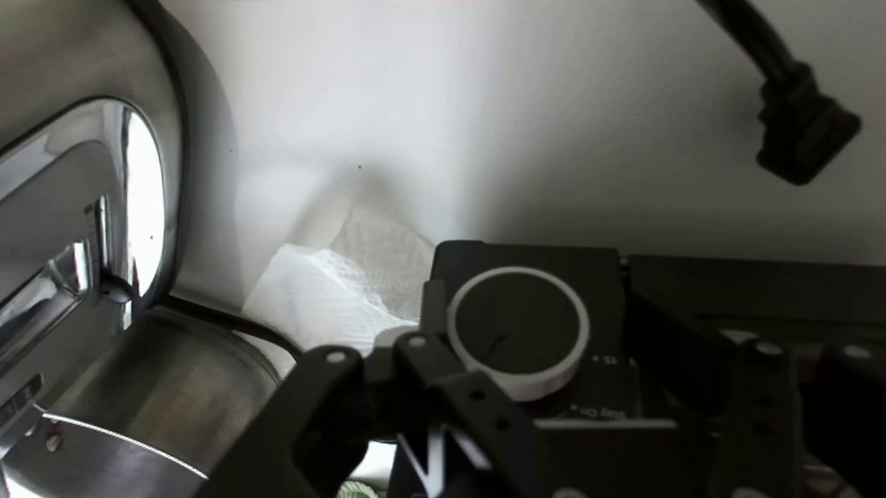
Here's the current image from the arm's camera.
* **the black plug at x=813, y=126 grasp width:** 1.1 in
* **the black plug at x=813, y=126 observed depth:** 5.7 in
